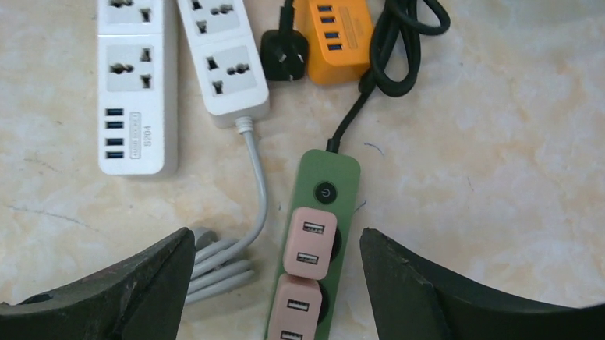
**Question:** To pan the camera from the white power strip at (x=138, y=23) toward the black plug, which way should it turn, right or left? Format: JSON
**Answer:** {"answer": "right"}

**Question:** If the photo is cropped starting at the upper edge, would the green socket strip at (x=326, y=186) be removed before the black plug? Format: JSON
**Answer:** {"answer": "no"}

